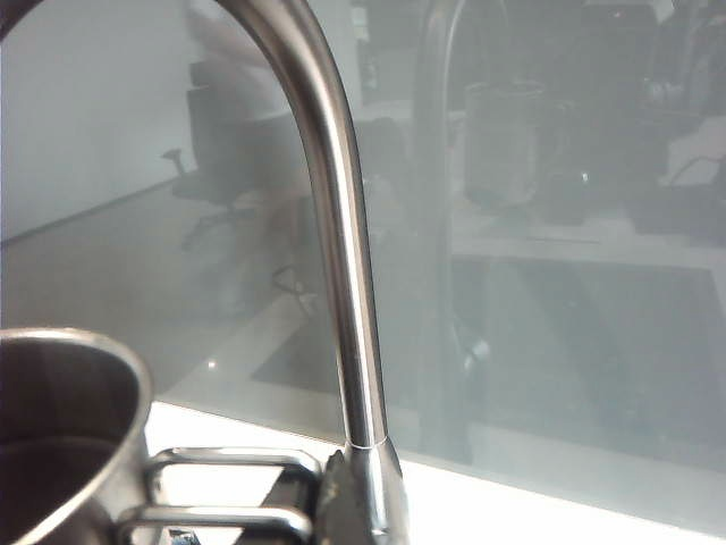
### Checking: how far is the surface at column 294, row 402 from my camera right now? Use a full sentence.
In this image, the depth of the surface at column 294, row 402 is roughly 16.4 in.

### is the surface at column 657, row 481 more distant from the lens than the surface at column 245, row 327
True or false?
false

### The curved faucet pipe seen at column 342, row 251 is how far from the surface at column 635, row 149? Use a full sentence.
Between the surface at column 635, row 149 and the curved faucet pipe seen at column 342, row 251, the distance is 5.8 in.

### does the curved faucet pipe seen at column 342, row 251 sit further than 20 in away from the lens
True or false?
false

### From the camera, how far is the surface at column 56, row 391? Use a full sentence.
The picture puts the surface at column 56, row 391 at a depth of 4.5 in.

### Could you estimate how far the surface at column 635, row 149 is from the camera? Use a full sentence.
The z-distance from the camera to the surface at column 635, row 149 is 9.7 in.

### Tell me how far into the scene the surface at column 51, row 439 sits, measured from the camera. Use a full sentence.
The surface at column 51, row 439 is at a depth of 4.6 in.

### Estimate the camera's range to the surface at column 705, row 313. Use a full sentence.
The distance between the lens and the surface at column 705, row 313 is 10.5 in.

